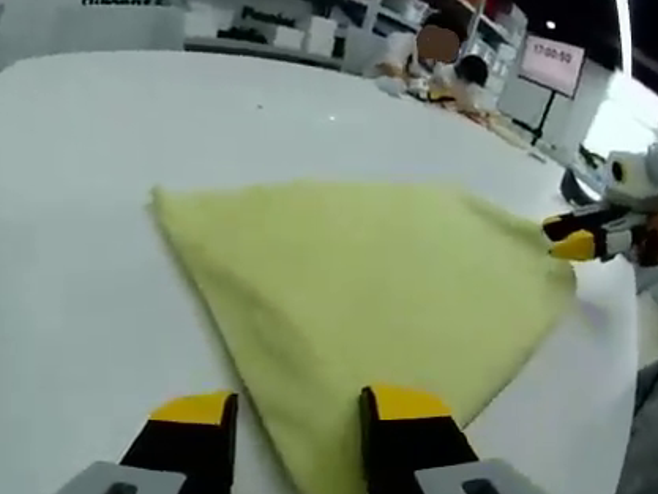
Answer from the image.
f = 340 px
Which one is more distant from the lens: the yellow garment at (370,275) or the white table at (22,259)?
the yellow garment
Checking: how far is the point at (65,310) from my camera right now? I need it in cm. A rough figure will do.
12 centimeters
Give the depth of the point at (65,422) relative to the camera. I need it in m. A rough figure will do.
0.09 meters
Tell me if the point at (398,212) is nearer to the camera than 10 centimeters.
no
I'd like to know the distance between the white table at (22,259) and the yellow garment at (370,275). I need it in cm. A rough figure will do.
22 centimeters
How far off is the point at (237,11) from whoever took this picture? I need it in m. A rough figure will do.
2.14 meters
